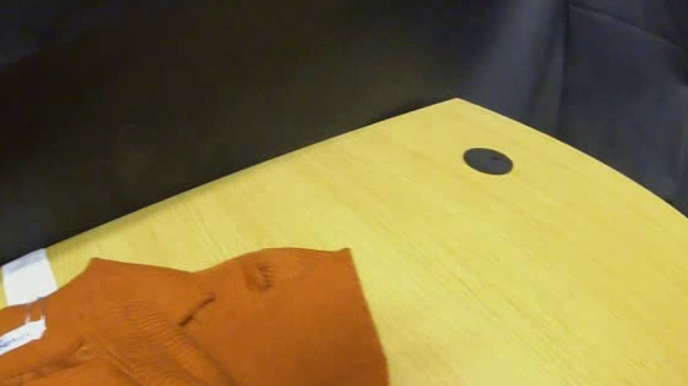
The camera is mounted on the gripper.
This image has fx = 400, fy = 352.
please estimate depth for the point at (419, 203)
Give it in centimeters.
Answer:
The camera sees the point at (419, 203) at a depth of 32.2 cm.
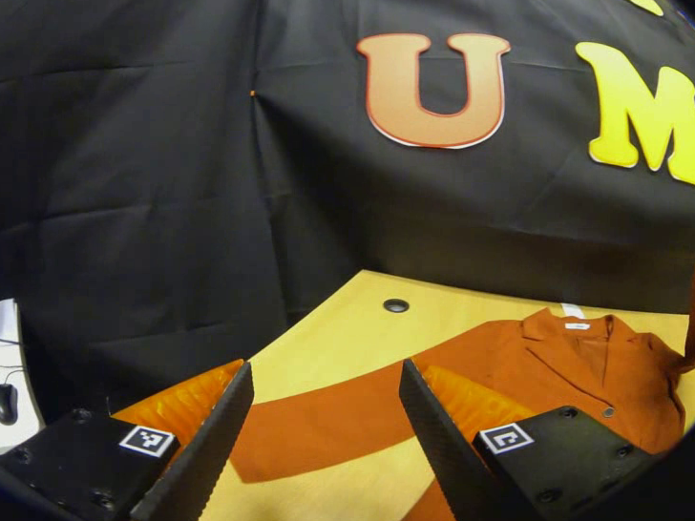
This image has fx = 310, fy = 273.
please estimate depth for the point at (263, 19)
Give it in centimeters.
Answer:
The camera sees the point at (263, 19) at a depth of 55.1 cm.
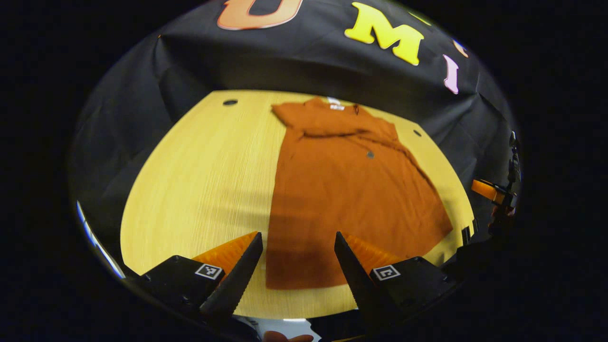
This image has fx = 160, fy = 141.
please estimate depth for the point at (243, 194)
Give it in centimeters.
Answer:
The camera sees the point at (243, 194) at a depth of 23.9 cm.
